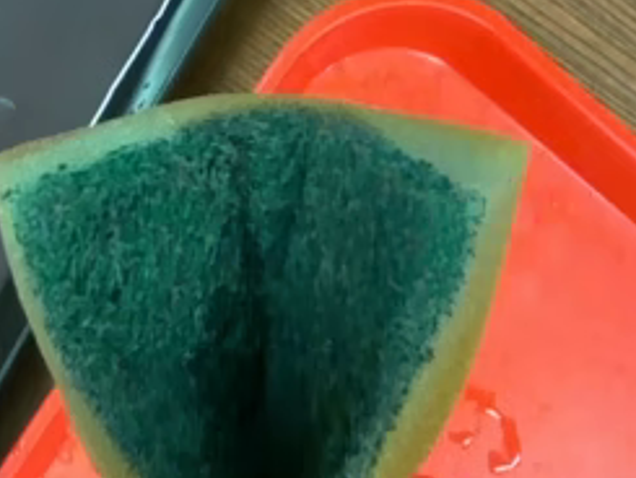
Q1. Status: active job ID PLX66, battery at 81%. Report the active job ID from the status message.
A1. Job ID PLX66

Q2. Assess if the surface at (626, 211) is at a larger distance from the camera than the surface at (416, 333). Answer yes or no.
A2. Yes.

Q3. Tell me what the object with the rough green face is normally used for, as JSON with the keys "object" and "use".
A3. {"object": "scouring sponge", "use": "scrubbing and cleaning dishes or surfaces"}

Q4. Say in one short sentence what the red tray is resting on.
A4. The red tray is on a wood-grain surface.

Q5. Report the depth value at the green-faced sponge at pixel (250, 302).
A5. 84 millimeters.

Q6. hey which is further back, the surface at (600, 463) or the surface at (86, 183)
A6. The surface at (600, 463).

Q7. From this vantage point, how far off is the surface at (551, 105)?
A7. 248 millimeters.

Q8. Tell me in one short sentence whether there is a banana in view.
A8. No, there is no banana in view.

